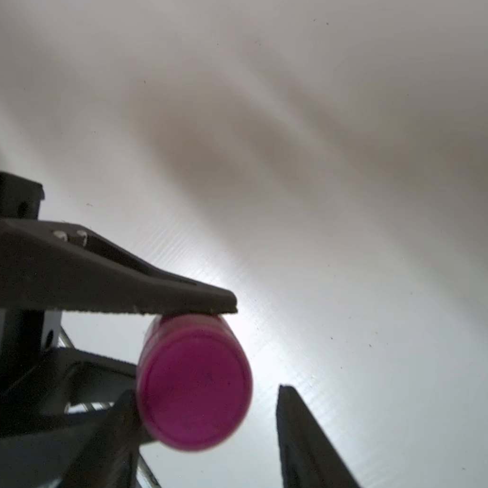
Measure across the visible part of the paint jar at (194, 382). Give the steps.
True size ~ 3.4 cm
Endpoints: (136, 382), (252, 382)
Apparent size = 252 - 136 = 116 px
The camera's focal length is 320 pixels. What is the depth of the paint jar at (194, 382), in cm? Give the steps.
Distance = focal length * true size / apparent size = 320 * 3.4 / 116 = 9.4 cm
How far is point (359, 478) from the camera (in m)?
0.207
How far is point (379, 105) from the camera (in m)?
0.198
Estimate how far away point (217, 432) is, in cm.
9.3
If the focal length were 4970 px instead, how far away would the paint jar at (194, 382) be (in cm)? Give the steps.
Distance = focal length * true size / apparent size = 4970 * 3.4 / 116 = 145.7 cm
